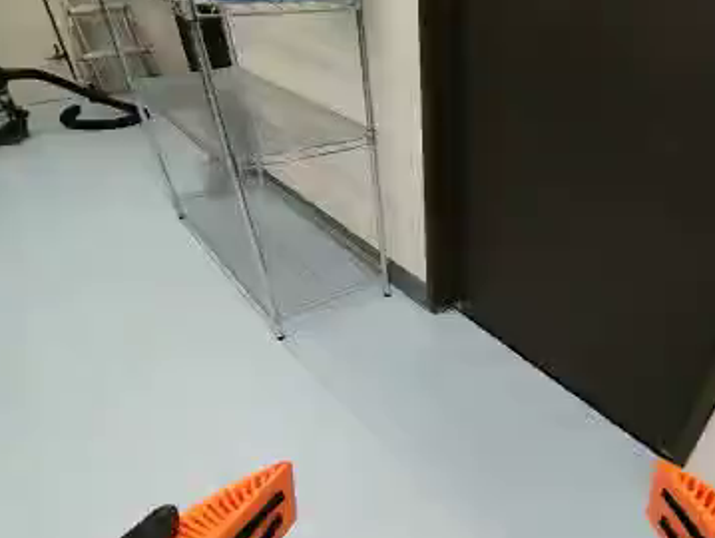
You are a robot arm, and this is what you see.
Tell me if the closed door at pixel (642, 116) is beyond 2 m from the camera. Write 1 for yes and 0 for no.
Answer:
0
please estimate depth for the spot at (6, 174)
Answer:
3.07 m
depth of the spot at (10, 345)
Answer:
1.60 m
